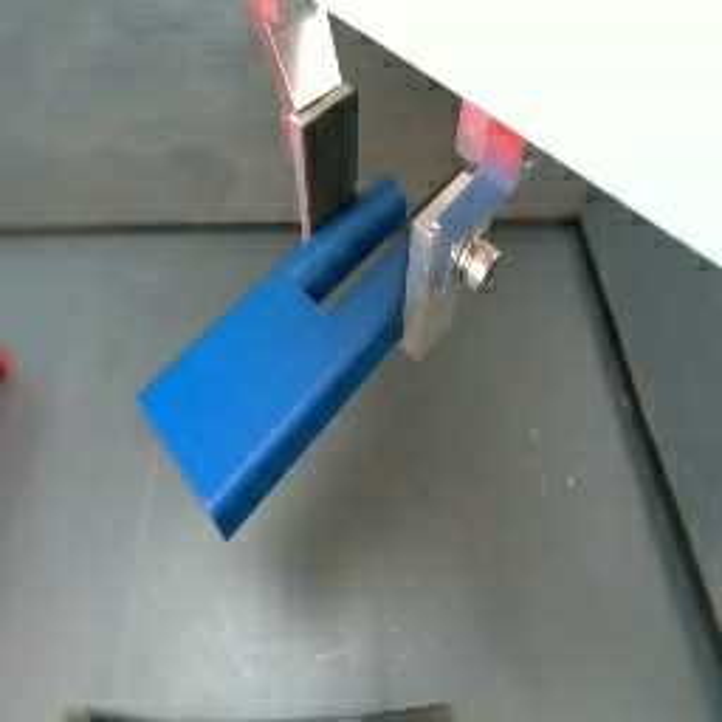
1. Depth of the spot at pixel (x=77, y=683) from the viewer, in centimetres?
About 18.0 centimetres
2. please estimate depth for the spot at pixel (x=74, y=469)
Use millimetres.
About 220 millimetres
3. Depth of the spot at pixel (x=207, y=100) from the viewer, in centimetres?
About 26.7 centimetres
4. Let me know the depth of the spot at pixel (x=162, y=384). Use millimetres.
About 114 millimetres
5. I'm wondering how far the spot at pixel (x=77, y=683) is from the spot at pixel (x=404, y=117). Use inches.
About 10.7 inches
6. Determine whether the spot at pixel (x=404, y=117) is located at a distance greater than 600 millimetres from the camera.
No
